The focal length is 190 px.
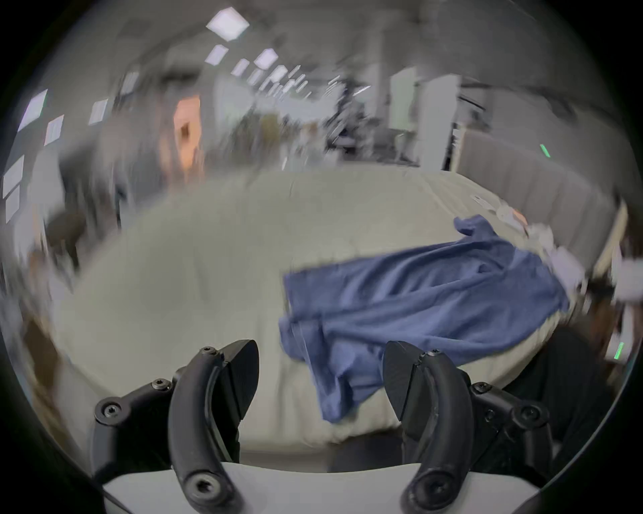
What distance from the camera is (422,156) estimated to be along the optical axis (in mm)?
2903

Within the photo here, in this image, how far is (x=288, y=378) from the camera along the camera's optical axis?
206 mm

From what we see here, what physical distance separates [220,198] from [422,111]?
3.793 m

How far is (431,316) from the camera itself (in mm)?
244

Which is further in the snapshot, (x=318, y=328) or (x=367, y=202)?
(x=367, y=202)

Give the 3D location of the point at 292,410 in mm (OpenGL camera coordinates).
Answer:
(-34, -177, -174)

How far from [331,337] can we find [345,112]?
4385mm

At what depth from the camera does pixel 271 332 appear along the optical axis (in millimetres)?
258

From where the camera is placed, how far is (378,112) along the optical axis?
4.376m

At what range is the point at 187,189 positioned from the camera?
88.6 cm

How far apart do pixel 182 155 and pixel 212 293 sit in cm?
770.5

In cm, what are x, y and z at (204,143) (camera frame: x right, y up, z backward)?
(-410.5, 400.1, -504.5)

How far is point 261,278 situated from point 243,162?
193.99 inches

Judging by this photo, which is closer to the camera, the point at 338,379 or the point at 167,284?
the point at 338,379

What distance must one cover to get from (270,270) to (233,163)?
5.090 meters

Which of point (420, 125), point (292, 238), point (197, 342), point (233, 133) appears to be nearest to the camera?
point (197, 342)

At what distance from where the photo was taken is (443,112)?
6.192ft

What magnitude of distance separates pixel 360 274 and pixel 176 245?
50.3 cm

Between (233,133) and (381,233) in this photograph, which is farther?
(233,133)

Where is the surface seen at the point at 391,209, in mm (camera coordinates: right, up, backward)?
(214, 150, -552)

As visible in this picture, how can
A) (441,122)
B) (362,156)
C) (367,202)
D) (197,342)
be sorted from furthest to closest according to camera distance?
1. (362,156)
2. (441,122)
3. (367,202)
4. (197,342)

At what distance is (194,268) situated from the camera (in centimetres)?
36.9

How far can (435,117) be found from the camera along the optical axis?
2158 millimetres
